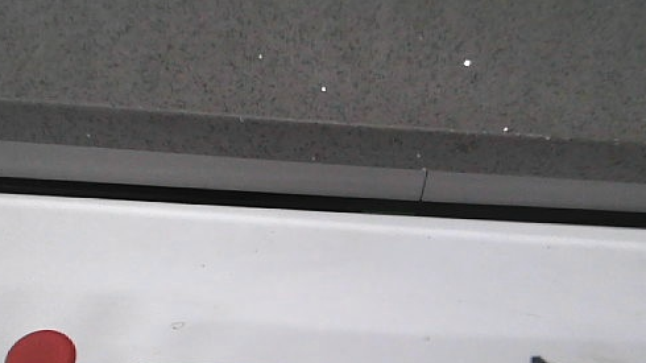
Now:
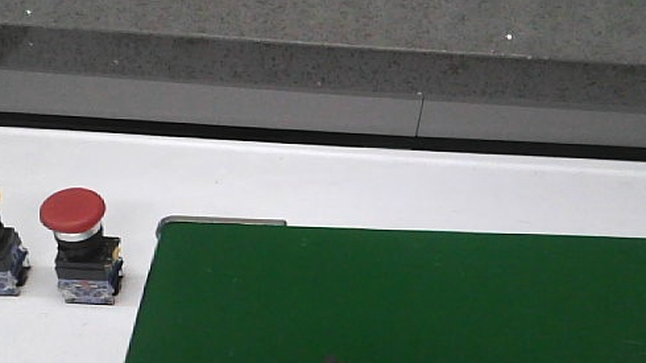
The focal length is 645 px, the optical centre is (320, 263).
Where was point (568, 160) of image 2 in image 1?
[586, 228]
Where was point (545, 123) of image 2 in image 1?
[562, 192]
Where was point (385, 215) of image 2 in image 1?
[384, 307]
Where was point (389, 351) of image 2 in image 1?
out of view
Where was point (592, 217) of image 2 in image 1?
[608, 307]
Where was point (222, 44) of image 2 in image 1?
[204, 121]
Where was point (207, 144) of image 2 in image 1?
[193, 212]
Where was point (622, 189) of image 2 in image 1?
[643, 268]
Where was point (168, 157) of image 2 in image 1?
[150, 231]
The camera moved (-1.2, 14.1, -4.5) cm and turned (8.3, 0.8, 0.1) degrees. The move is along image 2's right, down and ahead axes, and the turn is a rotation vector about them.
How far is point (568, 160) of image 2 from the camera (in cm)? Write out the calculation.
In image 1: (586, 228)
Lens distortion: small
With the camera's turn undone = (586, 228) rotated by (-8.3, -0.8, -0.1) degrees = (576, 321)
Parallax in y = 321 - 160 = 161 px
Pixels from centre = 321 - 263 = 58 px
Depth = (focal length * move down - pixels from centre * move ahead) / parallax = (645 * 14.1 - 58 * (-4.5)) / 161 = (9094.5 - (-261)) / 161 = 9355.5 / 161 = 58.1 cm
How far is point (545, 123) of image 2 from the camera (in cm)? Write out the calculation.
In image 1: (562, 192)
Lens distortion: small
With the camera's turn undone = (562, 192) rotated by (-8.3, -0.8, -0.1) degrees = (550, 285)
Parallax in y = 285 - 123 = 162 px
Pixels from centre = 285 - 263 = 22 px
Depth = (focal length * move down - pixels from centre * move ahead) / parallax = (645 * 14.1 - 22 * (-4.5)) / 162 = (9094.5 - (-99)) / 162 = 9193.5 / 162 = 56.8 cm
